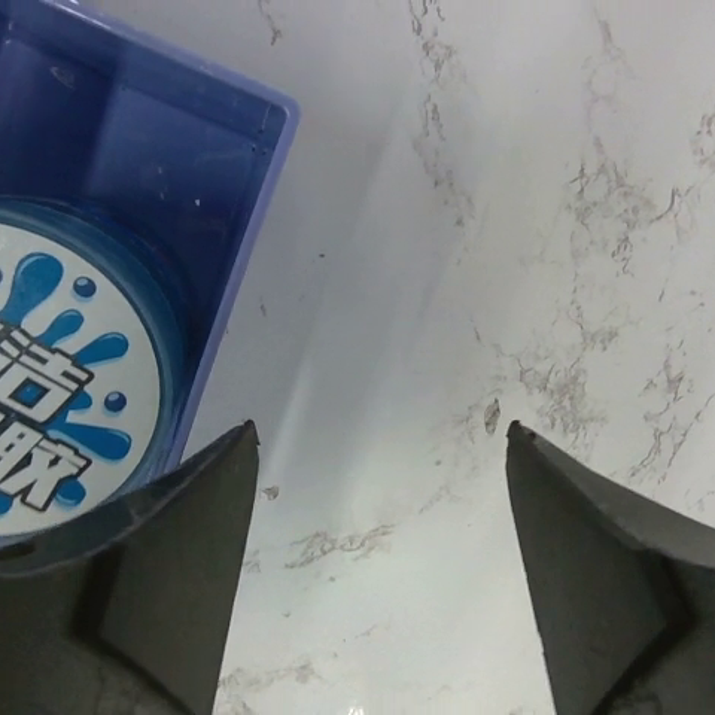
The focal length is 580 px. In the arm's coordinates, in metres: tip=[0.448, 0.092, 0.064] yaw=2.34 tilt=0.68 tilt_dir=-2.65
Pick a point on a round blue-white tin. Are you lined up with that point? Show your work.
Round blue-white tin: pixel (51, 365)
Spot straight below the gripper: (350, 391)
Error right in the image ~ -0.066 m
Error up in the image ~ 0.030 m
Image right, in the arm's axes = (cos(yaw), sin(yaw)) = (cos(2.34), sin(2.34)) = (-0.696, 0.718)
Image up, in the arm's axes = (-sin(yaw), cos(yaw)) = (-0.718, -0.696)
Move = error right * image right + error up * image up = -0.066 * (-0.696, 0.718) + 0.030 * (-0.718, -0.696) = (0.024, -0.068) m
Goal = tip + move = (0.448, 0.092) + (0.024, -0.068) = (0.472, 0.024) m
Distance to move = sqrt(0.024**2 + (-0.068)**2) = 0.072 m
Lined up (within 0.02 m)? 0.072 >= 0.02, so no
